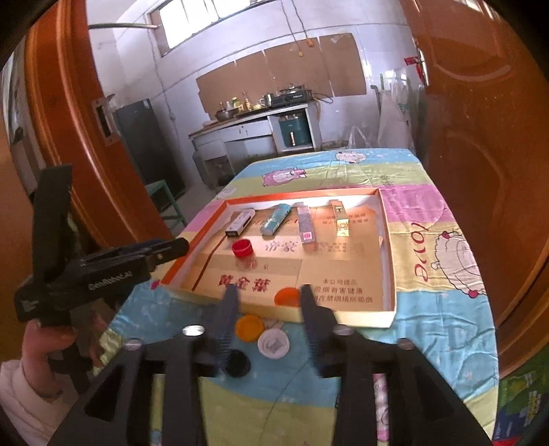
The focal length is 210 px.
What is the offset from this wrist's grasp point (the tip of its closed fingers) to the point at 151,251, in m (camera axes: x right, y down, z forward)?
(-0.103, -0.022, 0.031)

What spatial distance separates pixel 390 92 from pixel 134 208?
157.0 cm

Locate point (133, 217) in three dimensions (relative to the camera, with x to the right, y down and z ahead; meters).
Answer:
(-0.262, -0.034, 0.345)

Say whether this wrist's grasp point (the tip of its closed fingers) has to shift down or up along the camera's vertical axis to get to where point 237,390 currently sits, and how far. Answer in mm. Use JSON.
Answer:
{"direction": "down", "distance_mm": 114}

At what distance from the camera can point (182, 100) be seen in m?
2.126

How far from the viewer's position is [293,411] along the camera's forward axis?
13.6 centimetres

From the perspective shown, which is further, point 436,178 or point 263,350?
point 436,178

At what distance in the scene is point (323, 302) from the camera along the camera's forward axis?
0.726 ft

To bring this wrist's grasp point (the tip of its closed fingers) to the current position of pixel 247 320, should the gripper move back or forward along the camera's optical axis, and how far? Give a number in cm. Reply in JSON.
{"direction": "forward", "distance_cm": 9.1}

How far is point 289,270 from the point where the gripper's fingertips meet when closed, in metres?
0.142

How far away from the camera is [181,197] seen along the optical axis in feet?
8.728

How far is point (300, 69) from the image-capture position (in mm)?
1560

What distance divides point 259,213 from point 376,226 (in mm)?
218

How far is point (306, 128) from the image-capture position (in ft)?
5.268

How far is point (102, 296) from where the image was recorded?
0.103 m

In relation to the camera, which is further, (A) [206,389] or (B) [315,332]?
(A) [206,389]

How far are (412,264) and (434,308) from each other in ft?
0.225

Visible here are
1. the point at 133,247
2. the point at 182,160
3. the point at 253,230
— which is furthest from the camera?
the point at 182,160

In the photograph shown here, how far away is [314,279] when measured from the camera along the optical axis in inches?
9.77

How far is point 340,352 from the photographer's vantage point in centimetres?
6.8

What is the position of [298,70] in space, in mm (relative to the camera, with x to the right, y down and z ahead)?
(269, -1585, 1574)

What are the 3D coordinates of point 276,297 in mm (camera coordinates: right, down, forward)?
(6, 70, 231)

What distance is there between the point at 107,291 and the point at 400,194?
43.7 cm

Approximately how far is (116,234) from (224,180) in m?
2.001

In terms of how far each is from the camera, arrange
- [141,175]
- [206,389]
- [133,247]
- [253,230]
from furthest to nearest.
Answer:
[141,175] > [253,230] > [133,247] > [206,389]

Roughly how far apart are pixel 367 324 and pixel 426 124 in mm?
1574

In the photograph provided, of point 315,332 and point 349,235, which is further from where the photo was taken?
point 349,235
